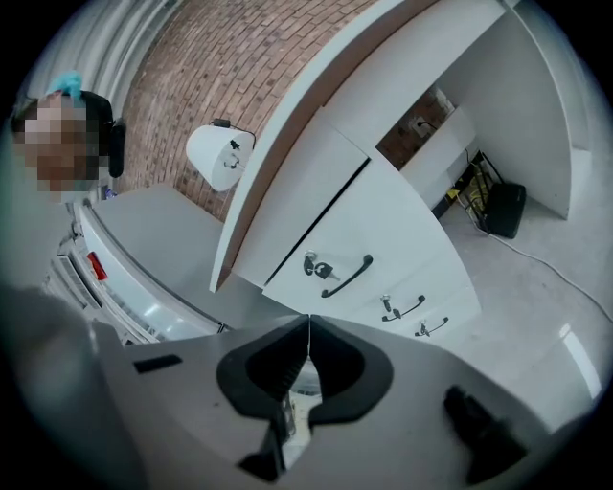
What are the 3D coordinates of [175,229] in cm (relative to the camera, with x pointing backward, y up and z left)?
(-54.3, 6.7, 62.8)

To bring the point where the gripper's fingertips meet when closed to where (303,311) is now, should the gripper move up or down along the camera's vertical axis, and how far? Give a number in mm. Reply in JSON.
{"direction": "down", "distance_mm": 104}

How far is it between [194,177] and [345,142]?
1.006 metres

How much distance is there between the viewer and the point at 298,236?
0.224 metres

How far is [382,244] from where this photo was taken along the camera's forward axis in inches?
7.70

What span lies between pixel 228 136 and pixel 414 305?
0.665 metres

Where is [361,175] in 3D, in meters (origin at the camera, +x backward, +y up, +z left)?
(-0.155, 0.079, -0.062)

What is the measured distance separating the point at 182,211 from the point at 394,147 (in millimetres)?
1187

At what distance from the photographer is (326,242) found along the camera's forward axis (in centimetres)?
20.5

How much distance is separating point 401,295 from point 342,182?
0.250 meters

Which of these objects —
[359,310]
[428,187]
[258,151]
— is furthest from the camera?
[428,187]

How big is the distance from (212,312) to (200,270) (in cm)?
18.7

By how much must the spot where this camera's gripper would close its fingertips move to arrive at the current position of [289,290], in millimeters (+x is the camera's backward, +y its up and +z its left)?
(-170, -40, 30)

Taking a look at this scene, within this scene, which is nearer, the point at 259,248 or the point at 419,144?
the point at 259,248

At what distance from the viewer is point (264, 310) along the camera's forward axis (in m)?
0.558

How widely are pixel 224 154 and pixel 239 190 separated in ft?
1.165

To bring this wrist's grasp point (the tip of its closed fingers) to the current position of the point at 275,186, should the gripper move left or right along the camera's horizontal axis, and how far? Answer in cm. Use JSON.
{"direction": "left", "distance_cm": 3.8}

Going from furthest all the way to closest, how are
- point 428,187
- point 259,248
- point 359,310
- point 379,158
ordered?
point 428,187
point 359,310
point 259,248
point 379,158

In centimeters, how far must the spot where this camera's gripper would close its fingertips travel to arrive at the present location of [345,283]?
13.6

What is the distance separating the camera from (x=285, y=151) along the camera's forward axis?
0.153m

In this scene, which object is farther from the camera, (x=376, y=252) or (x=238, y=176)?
(x=238, y=176)

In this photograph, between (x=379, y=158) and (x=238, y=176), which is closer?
(x=379, y=158)

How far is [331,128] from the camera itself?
5.53 inches

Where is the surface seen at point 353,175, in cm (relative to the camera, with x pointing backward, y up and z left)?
(-16.4, 8.3, -5.6)

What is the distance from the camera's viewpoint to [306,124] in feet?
0.463

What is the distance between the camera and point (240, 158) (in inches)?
17.49

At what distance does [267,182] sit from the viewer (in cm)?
17.4
